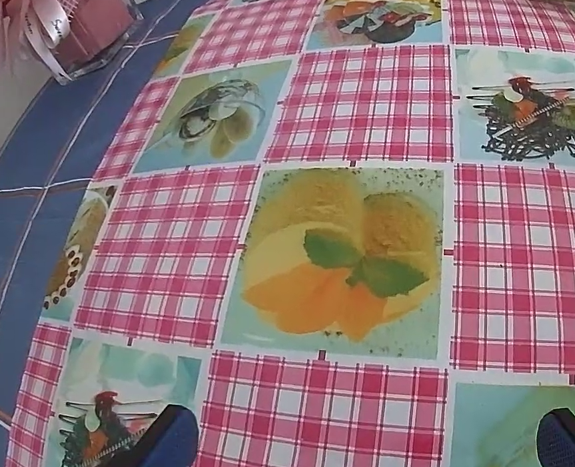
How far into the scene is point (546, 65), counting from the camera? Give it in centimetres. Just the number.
25.0
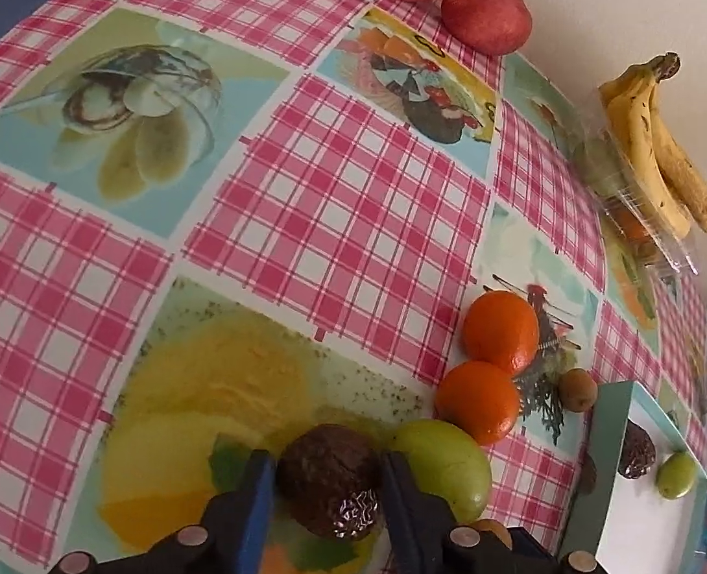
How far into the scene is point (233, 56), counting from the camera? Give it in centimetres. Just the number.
17.5
